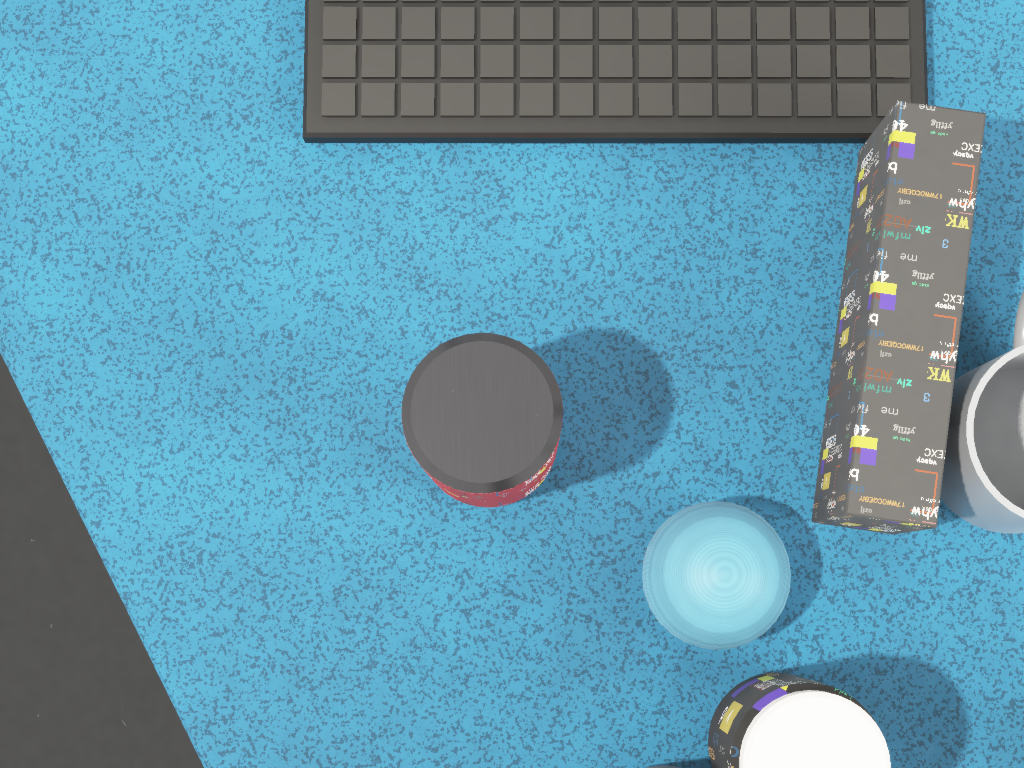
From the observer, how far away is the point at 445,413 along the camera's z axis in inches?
26.64

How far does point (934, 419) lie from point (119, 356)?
0.38 metres

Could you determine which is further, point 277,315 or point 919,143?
point 277,315

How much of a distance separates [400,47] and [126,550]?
274mm

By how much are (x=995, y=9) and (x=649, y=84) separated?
17.8cm

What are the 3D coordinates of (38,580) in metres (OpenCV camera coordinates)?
(-0.477, 0.198, 1.683)

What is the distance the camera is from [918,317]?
2.350ft

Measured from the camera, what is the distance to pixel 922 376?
713mm

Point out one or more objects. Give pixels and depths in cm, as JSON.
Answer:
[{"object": "can", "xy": [483, 418], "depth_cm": 67.6}]

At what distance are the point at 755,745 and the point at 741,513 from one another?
0.377 ft

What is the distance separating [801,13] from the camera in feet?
2.64

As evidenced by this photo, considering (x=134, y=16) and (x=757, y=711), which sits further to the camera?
(x=134, y=16)

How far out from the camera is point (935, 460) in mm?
709

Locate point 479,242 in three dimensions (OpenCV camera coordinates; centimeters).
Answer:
(-1.6, -6.9, 80.9)

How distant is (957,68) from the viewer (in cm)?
81.8

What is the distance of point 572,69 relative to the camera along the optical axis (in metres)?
0.80

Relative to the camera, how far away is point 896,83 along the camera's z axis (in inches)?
31.49

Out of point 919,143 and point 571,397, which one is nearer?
point 919,143
